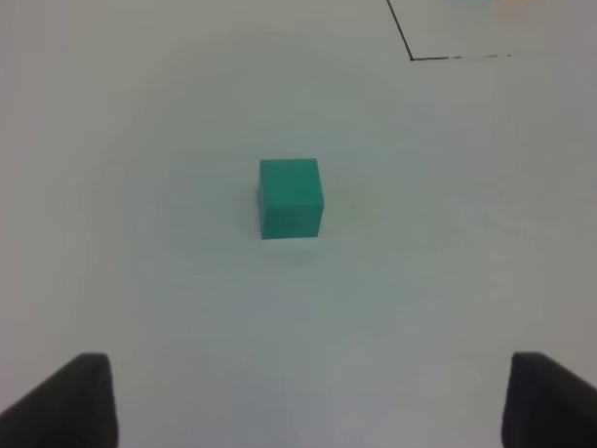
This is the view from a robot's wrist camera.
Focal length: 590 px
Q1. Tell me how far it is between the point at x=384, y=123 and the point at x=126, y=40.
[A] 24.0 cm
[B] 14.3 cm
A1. A

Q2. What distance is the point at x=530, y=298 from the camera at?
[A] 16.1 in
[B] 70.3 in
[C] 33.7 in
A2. A

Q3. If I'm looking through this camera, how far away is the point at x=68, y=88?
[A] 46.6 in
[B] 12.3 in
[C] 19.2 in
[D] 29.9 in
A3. C

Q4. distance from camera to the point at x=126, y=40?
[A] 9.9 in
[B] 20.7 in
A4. B

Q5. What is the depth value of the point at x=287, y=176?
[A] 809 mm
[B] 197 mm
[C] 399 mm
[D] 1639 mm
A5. C

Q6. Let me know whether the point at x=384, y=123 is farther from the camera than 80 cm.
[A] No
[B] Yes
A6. A

